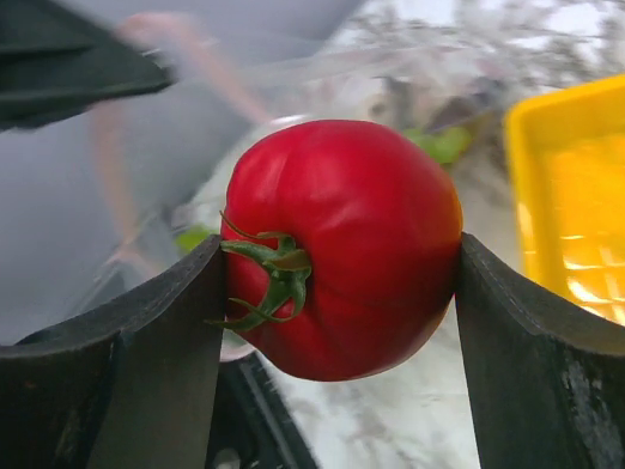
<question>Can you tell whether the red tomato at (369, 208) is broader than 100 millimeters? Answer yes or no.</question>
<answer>No.</answer>
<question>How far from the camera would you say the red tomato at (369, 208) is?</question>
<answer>115 millimeters.</answer>
